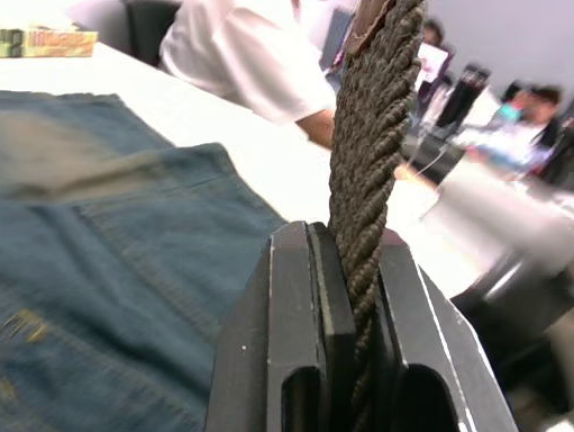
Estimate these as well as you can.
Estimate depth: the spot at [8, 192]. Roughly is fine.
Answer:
0.29 metres
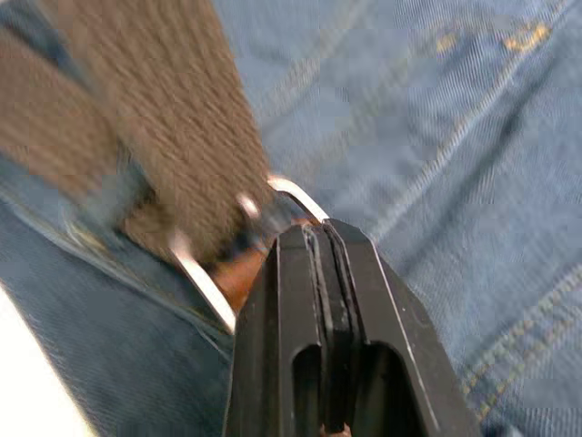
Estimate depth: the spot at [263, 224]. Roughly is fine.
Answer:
0.11 metres
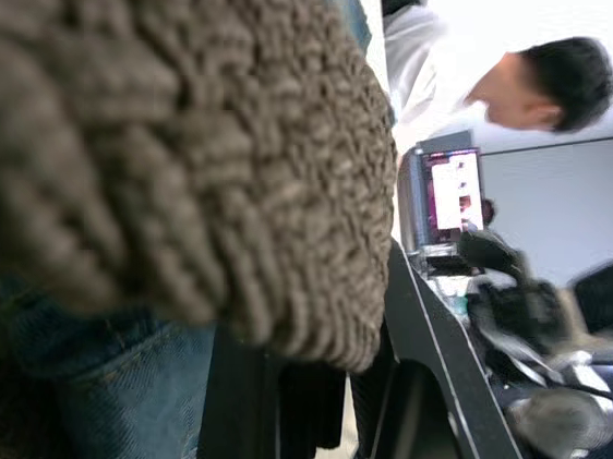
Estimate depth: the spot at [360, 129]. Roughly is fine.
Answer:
0.06 metres
